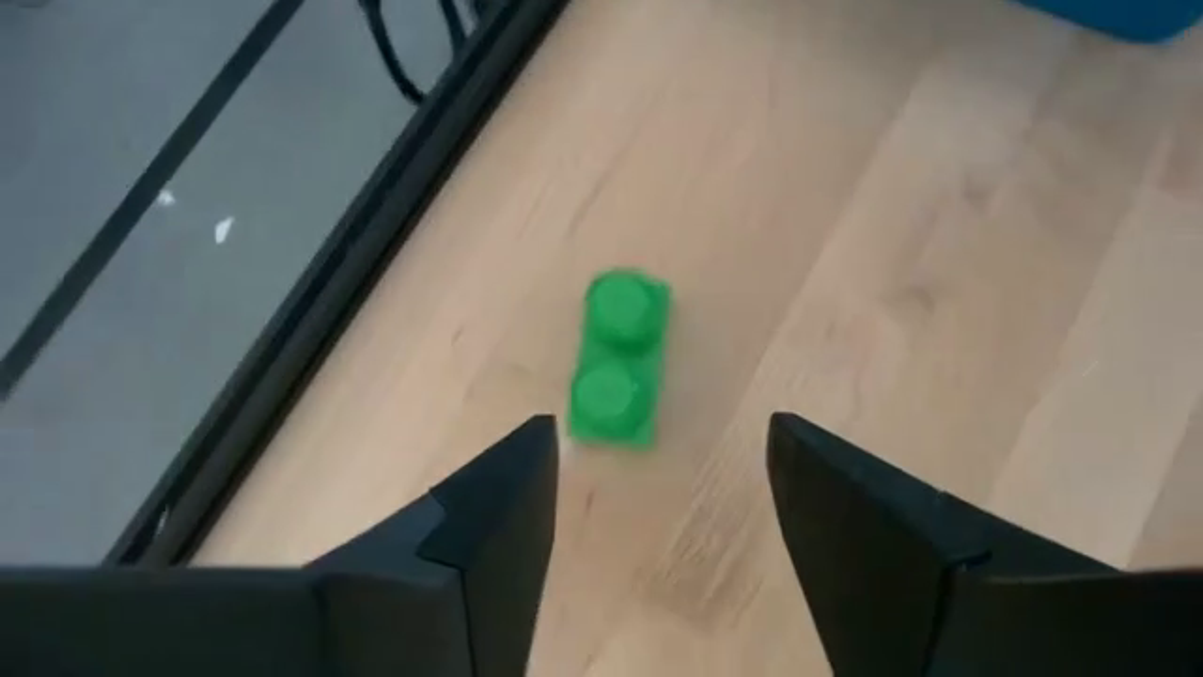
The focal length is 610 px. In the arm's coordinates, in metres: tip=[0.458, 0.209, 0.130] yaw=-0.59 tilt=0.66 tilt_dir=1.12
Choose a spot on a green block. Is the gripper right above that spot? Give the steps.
Green block: at (628, 299)
Where the gripper would land: (670, 496)
Offset right in the image ≈ -0.012 m
Offset up in the image ≈ 0.062 m
Image right, in the arm's axes = (cos(yaw), sin(yaw)) = (cos(-0.59), sin(-0.59)) = (0.831, -0.556)
Image up, in the arm's axes = (-sin(yaw), cos(yaw)) = (0.556, 0.831)
Move = offset right · image right + offset up · image up = -0.012 · (0.831, -0.556) + 0.062 · (0.556, 0.831) = (0.025, 0.058) m
Target = tip + move = (0.458, 0.209) + (0.025, 0.058) = (0.483, 0.267) m
Distance to move = √(0.025² + 0.058²) = 0.063 m
Lined up (within 0.02 m)? 0.063 ≥ 0.02, so no
